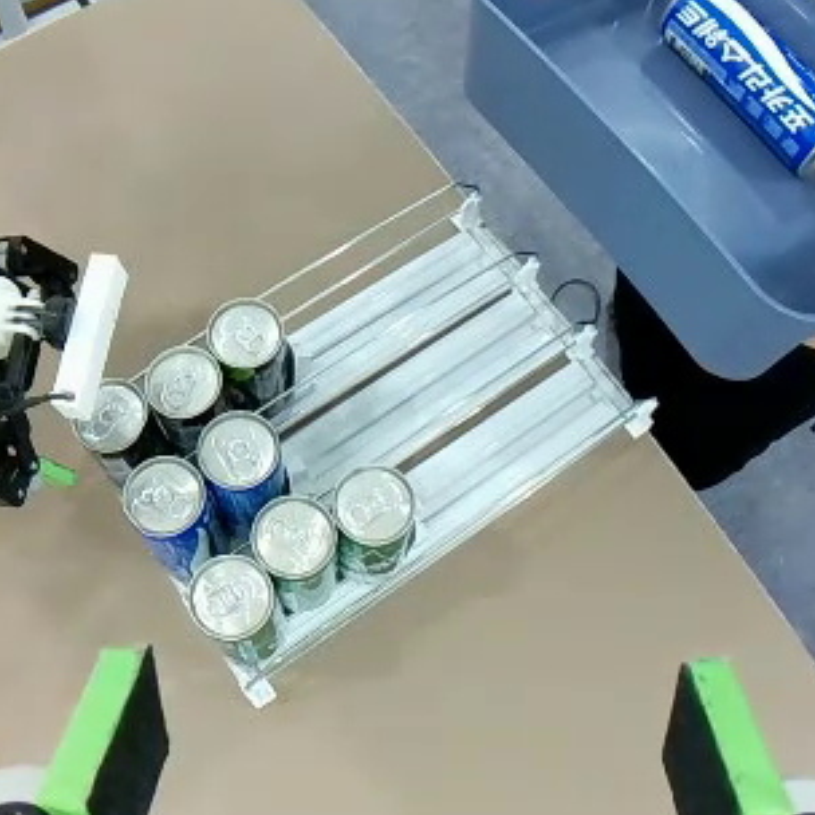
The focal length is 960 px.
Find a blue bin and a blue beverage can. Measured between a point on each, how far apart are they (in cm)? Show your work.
Blue bin: at (569, 113), depth ≈ 49.1 cm
Blue beverage can: at (164, 491), depth ≈ 57.7 cm
Difference across the image ≈ 31.2 cm
Depth difference = 57.7 - 49.1 = 8.6 cm
Straight-line distance = √(difference across the image² + depth difference²) = √(31.2² + 8.6²) = 32.4 cm
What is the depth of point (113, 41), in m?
0.88
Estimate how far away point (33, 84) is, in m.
0.86
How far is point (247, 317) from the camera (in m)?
0.64
